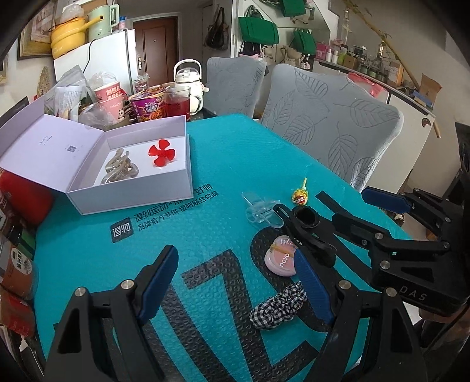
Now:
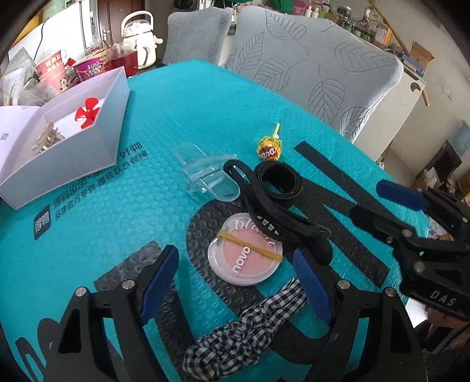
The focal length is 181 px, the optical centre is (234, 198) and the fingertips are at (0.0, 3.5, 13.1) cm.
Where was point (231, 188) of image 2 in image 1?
[278, 220]
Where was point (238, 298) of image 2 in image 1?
[280, 283]
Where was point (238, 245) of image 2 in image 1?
[282, 253]
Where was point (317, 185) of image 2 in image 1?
[329, 220]
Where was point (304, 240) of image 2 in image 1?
[319, 251]
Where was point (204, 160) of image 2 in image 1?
[262, 203]
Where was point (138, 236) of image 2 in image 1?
[218, 246]
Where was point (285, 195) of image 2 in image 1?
[309, 226]
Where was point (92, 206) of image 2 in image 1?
[177, 224]
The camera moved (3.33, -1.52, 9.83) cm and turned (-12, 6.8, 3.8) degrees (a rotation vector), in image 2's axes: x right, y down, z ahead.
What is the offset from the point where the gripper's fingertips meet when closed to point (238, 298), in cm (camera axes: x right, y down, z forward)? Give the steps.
In image 1: (280, 283)
Lens distortion: noticeable, but triangulation still works here
Corrected for the turn = (280, 283) rotated by (12, -6.8, -3.8) degrees = (259, 237)
Disparity in y = 237 − 298 = -61 px
Pixels from centre = 237 − 198 = 39 px
Depth = (focal length × move down − pixels from centre × move ahead) / disparity = (181 × (-1.52) − 39 × 9.83) / (-61) = (-275.12 − 383.37) / (-61) = -658.49 / (-61) = 10.8 cm
Right of the camera ≈ 0.3 cm
Down from the camera ≈ 6.7 cm
From the fingertips = (right, down, depth) − fingertips = (0.3, 6.7, 10.8) − (0.0, 3.5, 13.1) = (0.3, 3.2, -2.3) cm
Between the fingers? no
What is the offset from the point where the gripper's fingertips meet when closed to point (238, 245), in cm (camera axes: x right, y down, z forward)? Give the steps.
In image 1: (282, 253)
Lens distortion: too large to triangulate
Depth ≈ 12.3 cm
Right of the camera = (x − centre x) × depth / focal length = (238 − 234) × 12.3 / 181 = 0.3 cm
Down from the camera = (y − centre y) × depth / focal length = (245 − 198) × 12.3 / 181 = 3.2 cm
From the fingertips = (right, down, depth) − fingertips = (0.3, 3.2, 12.3) − (0.0, 3.5, 13.1) = (0.3, -0.3, -0.8) cm
Between the fingers? yes
